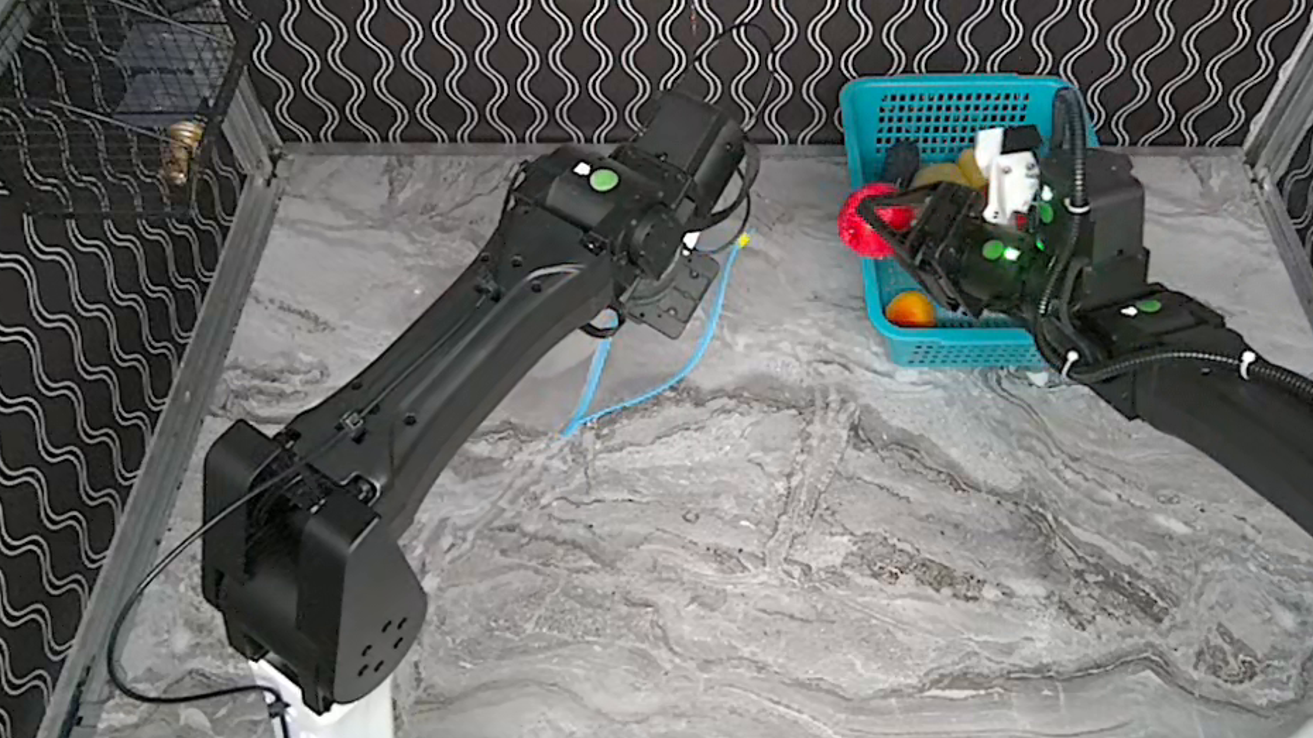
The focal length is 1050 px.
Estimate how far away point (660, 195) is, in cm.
58.2
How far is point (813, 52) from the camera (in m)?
1.17
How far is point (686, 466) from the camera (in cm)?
97.8
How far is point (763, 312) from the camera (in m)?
1.10
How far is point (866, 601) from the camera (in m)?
0.90
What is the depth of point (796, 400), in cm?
102.5
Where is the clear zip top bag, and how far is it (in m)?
(640, 361), 1.061 m
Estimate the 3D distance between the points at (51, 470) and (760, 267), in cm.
67.3
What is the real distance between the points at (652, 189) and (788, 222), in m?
0.59
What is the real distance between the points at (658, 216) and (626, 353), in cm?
50.3
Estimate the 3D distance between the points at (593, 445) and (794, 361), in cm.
21.4
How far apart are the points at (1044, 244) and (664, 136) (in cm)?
26.5
